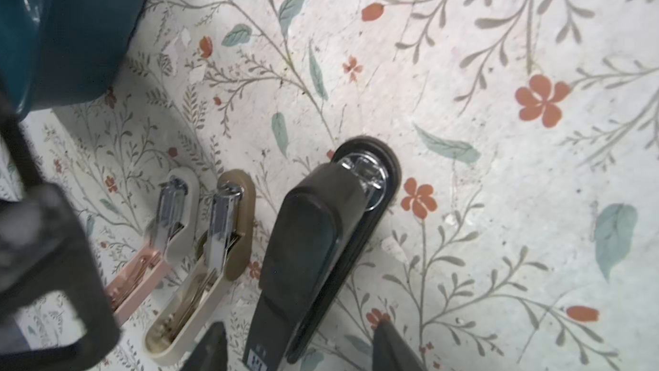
Prompt: Along the hand's own axes, what displacement gets it to the black stapler near [315, 257]? In cm, please. Just the number. Count left and up and forward as positive.
Response: -0.8, 0.0, 3.2

